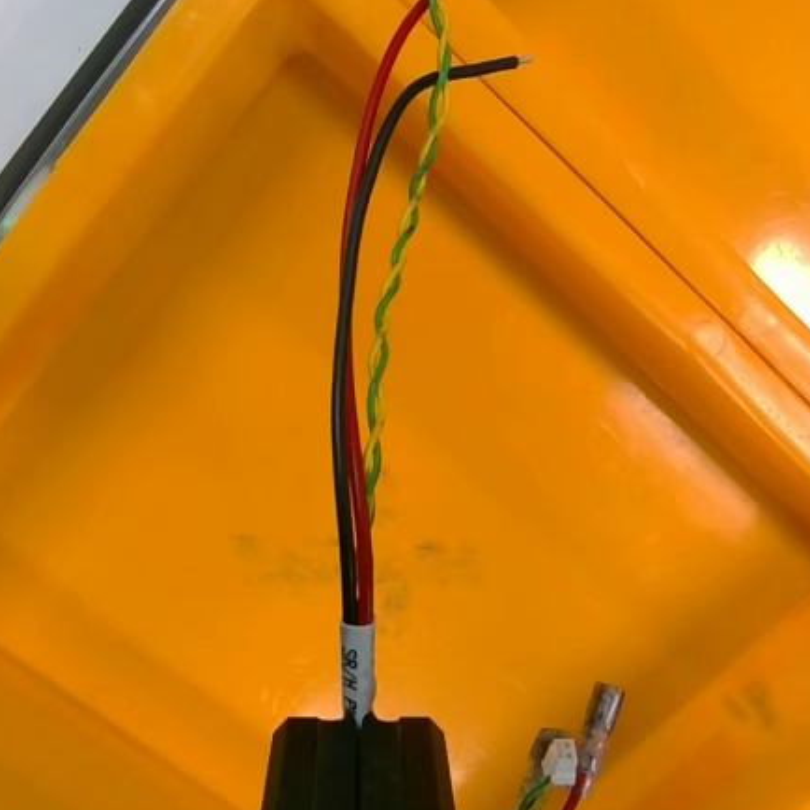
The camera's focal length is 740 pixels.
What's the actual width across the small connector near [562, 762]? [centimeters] In reality, the small connector near [562, 762] is 1.5 centimeters wide.
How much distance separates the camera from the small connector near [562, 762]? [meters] From where the picture was taken, the small connector near [562, 762] is about 0.319 meters away.
